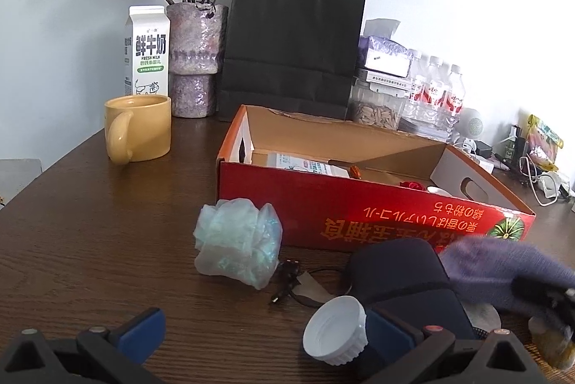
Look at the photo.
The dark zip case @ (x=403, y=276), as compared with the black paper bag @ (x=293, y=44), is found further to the right in the image.
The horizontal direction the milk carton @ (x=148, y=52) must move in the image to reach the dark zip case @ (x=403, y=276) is right.
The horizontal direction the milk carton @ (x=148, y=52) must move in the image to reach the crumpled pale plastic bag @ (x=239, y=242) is right.
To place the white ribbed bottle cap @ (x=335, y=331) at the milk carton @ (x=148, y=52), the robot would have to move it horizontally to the left in the image.
